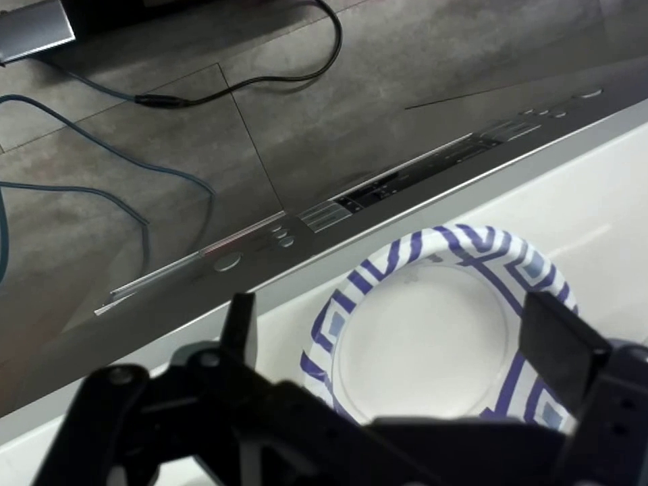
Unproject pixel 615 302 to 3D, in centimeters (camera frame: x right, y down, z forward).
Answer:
(17.6, 3.6, 30.9)

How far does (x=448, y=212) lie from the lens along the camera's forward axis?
0.275 m

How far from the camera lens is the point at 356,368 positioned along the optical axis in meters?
0.267

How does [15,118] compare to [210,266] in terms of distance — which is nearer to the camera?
[210,266]

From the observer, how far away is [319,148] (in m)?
1.094

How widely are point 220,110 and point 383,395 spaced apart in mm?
868

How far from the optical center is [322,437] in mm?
84

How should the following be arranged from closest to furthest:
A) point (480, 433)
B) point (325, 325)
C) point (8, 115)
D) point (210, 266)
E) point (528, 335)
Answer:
point (480, 433) < point (528, 335) < point (325, 325) < point (210, 266) < point (8, 115)

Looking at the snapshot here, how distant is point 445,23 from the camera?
112.2 centimetres

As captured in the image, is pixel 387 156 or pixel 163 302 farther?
pixel 387 156

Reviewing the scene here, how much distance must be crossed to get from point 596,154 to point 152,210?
899mm

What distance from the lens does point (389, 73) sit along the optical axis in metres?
1.108

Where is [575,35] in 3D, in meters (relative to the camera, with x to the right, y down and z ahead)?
(0.593, -0.491, 1.210)

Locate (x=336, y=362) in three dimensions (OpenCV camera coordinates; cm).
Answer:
(0.6, 6.3, 25.9)

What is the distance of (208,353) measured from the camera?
4.49 inches

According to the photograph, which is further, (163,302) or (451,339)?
(163,302)

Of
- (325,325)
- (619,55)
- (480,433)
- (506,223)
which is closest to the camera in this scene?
(480,433)

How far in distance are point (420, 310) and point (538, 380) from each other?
0.248 feet

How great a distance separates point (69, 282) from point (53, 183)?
0.672 ft

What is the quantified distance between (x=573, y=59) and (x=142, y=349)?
1.279 meters

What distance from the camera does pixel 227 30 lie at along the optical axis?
39.10 inches

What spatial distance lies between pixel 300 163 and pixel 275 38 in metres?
0.260

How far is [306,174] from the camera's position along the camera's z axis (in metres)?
1.095
